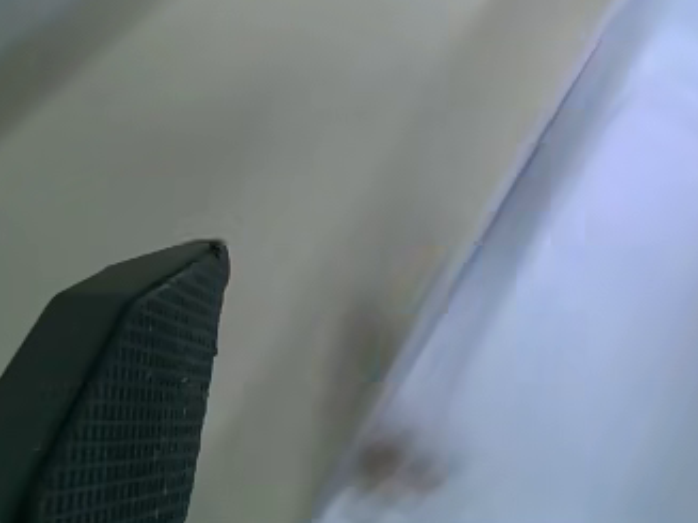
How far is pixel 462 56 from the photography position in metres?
0.167

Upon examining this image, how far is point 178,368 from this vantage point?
87 mm

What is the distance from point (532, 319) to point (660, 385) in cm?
2.6

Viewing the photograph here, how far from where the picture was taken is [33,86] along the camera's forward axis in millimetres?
151

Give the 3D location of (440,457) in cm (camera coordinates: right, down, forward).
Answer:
(1.6, 3.3, 14.2)

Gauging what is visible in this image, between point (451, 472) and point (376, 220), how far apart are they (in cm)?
4.6

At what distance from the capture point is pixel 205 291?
9.6cm

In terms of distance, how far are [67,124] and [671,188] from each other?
4.46 inches

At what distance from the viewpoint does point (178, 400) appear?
87 mm

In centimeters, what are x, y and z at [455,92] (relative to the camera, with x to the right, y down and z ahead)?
(2.1, -3.3, 16.4)

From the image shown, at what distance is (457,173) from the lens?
15.8cm

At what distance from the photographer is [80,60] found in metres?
0.154

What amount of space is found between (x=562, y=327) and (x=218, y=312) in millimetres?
73

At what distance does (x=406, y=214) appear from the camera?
15.5 centimetres

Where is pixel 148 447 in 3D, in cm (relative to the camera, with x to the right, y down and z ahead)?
(-1.8, 1.6, 7.8)

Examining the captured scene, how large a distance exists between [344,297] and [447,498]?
0.124 feet

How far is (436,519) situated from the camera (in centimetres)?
13.9
